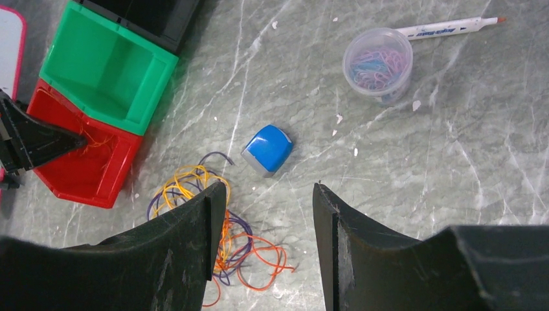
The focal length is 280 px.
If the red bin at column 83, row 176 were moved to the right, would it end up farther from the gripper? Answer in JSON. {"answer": false}
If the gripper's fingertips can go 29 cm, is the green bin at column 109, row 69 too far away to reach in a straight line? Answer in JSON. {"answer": true}
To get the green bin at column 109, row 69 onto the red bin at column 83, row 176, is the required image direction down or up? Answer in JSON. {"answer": "down"}
